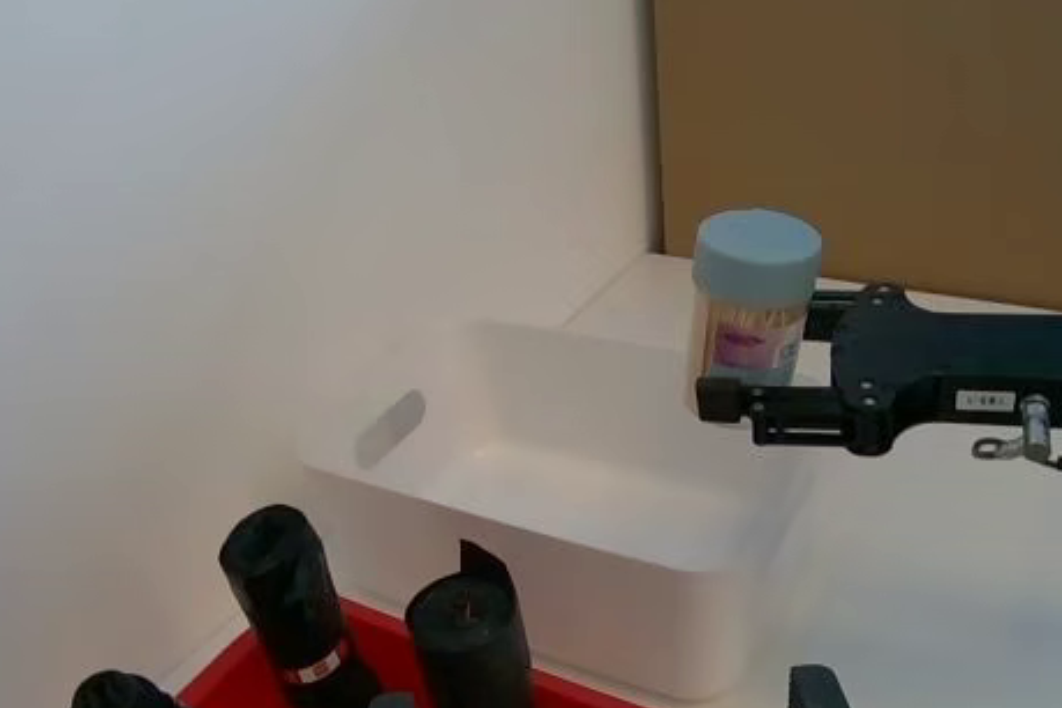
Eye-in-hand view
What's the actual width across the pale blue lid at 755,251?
About 4.6cm.
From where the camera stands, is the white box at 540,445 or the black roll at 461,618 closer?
The black roll.
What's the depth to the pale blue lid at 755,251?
About 35.5cm.
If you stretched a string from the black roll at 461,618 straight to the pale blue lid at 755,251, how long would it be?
About 18.7cm.
